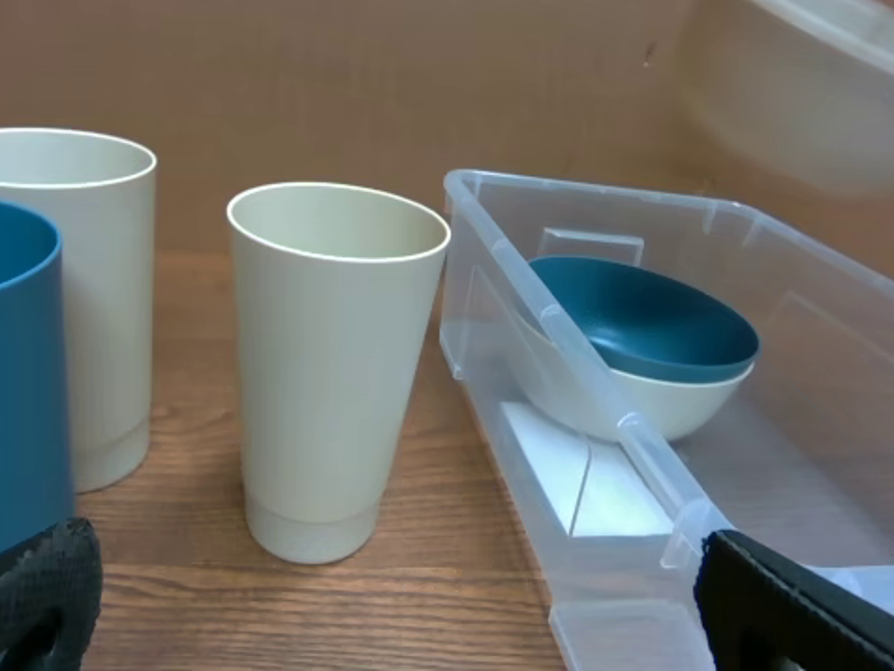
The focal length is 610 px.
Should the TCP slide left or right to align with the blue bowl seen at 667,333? For the blue bowl seen at 667,333, it's right.
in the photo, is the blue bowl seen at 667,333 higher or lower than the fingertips In the photo, the blue bowl seen at 667,333 appears higher than the fingertips.
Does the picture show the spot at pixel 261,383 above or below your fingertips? The spot at pixel 261,383 appears above the fingertips in the picture.
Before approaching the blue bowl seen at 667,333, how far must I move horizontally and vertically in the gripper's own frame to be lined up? Move the gripper 0.205 m right and 0.135 m down.
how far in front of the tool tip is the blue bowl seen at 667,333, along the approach Around 0.355 m forward.
